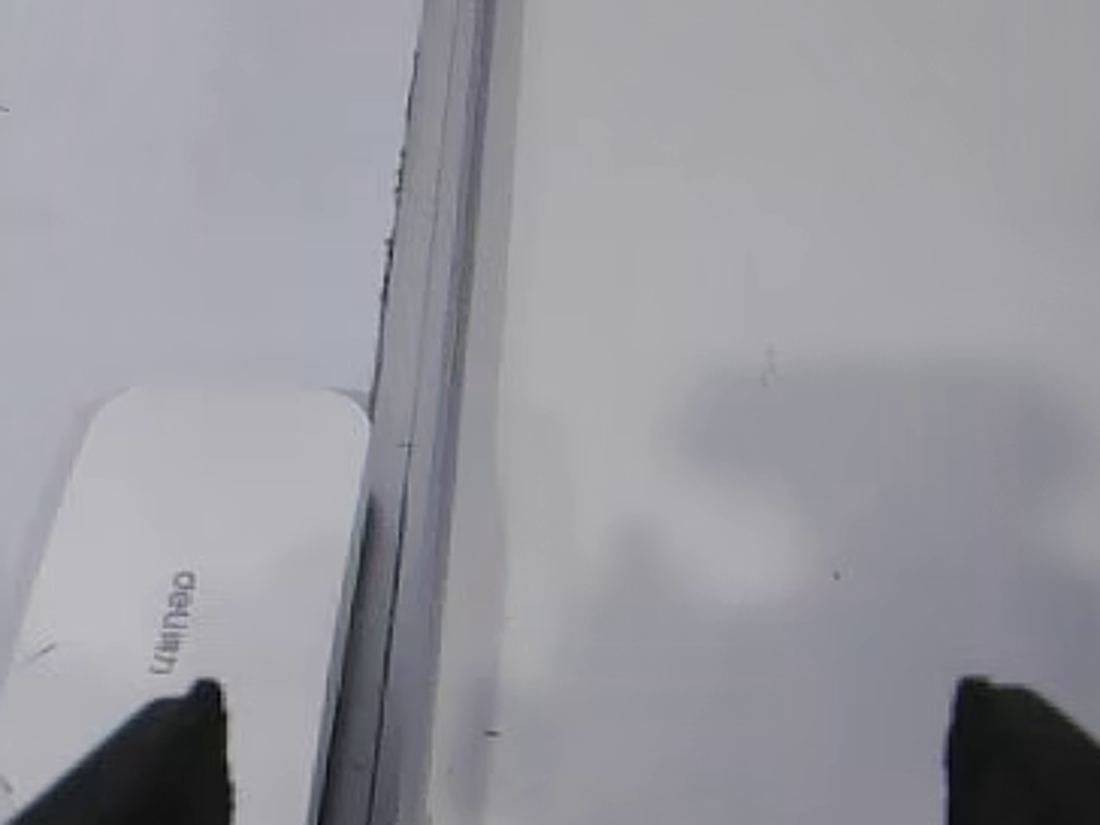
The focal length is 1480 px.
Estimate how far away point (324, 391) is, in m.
0.34
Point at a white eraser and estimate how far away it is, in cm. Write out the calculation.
Location: (203, 548)
Edges: (17, 647), (333, 700)
Size in the image = sqrt((333 - 17)^2 + (700 - 647)^2) = 320 px
Physical size ≈ 6.3 cm
Depth = focal length * physical size / size in the image = 1480 * 6.3 / 320 = 29.1 cm
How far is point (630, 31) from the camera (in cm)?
46.2
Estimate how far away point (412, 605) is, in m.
0.33
